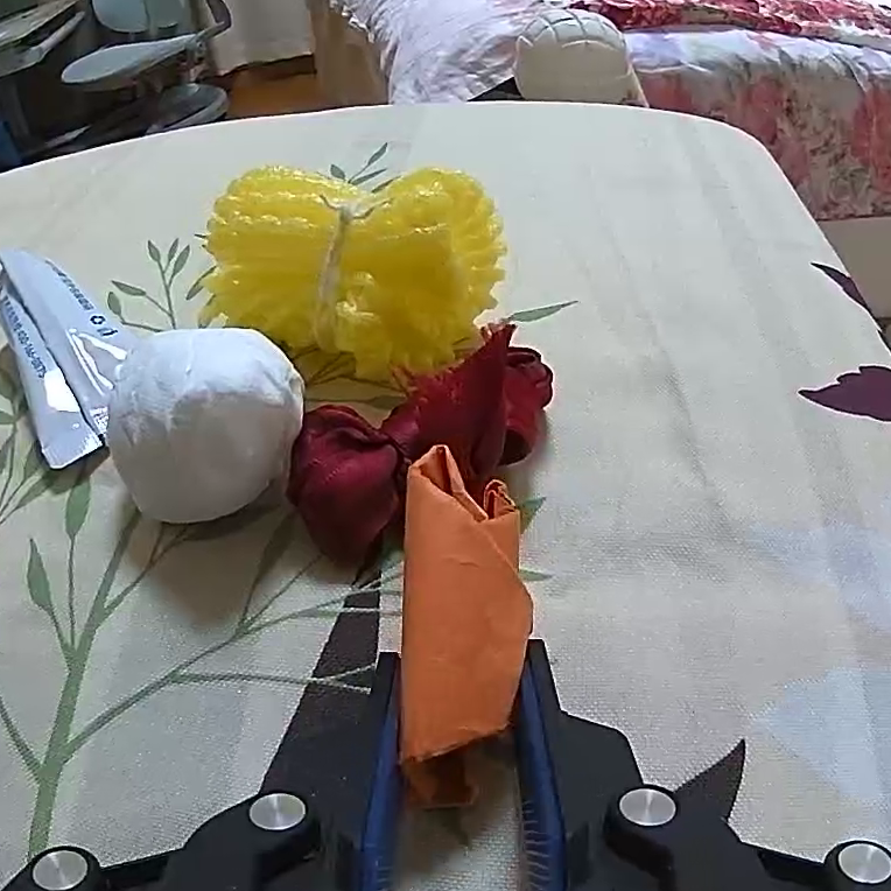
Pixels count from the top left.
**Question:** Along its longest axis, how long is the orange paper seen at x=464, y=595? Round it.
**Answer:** 2 inches

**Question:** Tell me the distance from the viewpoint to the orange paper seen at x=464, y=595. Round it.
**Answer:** 4 inches

